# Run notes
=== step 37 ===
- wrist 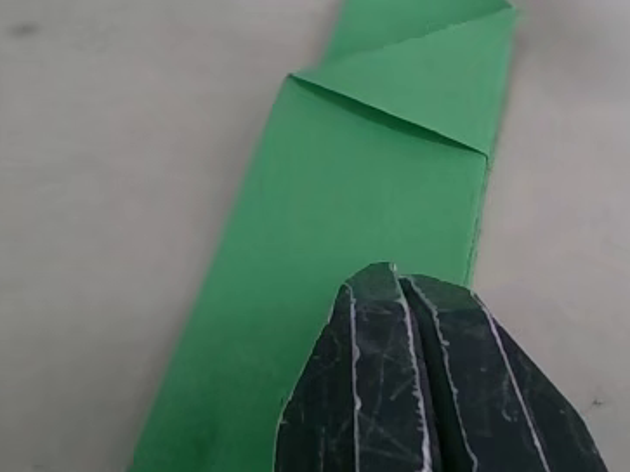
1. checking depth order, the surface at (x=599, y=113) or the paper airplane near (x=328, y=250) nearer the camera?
That's the paper airplane near (x=328, y=250).
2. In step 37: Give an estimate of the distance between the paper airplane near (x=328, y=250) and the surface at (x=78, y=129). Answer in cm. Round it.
Around 5 centimeters.
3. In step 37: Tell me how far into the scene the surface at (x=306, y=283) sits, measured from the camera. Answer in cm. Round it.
That's 10 centimeters.
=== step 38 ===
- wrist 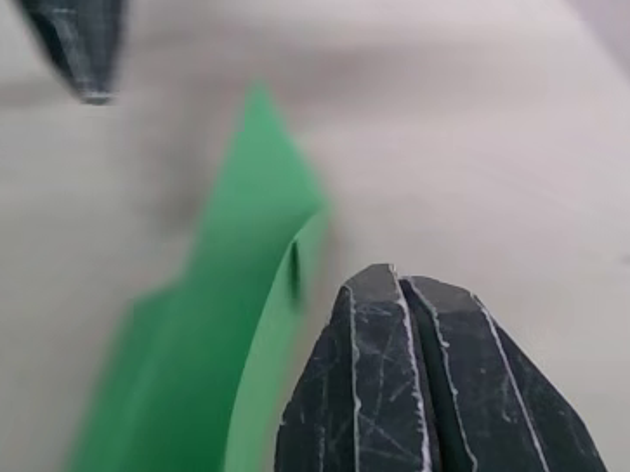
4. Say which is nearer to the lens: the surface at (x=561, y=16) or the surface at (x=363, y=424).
The surface at (x=363, y=424) is the nearer one.
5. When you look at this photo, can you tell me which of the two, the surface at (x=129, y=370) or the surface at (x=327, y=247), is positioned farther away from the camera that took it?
I think the surface at (x=327, y=247).
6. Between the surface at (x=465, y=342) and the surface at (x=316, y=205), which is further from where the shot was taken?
Looks like the surface at (x=316, y=205).
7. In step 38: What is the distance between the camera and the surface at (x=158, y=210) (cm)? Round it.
22 centimeters.
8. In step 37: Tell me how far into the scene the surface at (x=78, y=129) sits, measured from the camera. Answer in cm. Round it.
11 centimeters or so.
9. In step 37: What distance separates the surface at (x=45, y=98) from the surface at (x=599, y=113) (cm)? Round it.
Roughly 10 centimeters in a straight line.
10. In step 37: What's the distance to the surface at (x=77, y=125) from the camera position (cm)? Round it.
Its depth is about 11 centimeters.
